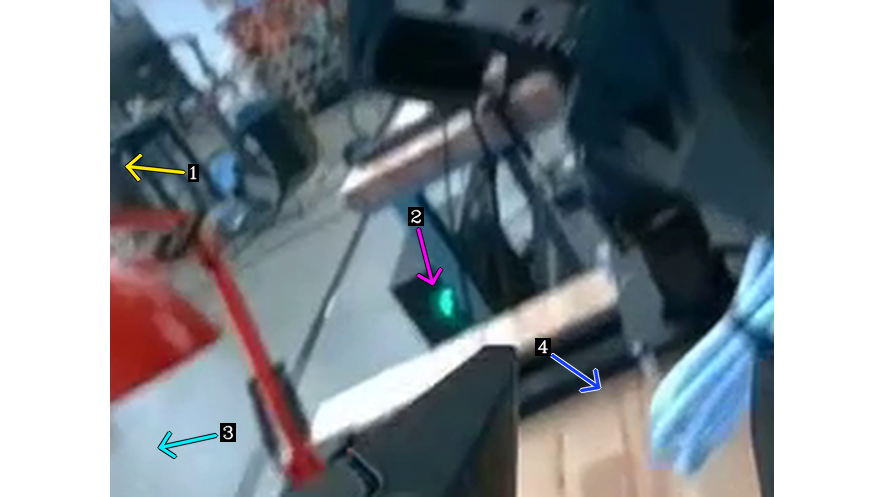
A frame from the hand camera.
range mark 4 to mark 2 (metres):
1.56
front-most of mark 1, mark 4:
mark 4
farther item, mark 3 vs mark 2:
mark 3
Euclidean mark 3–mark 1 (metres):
2.24
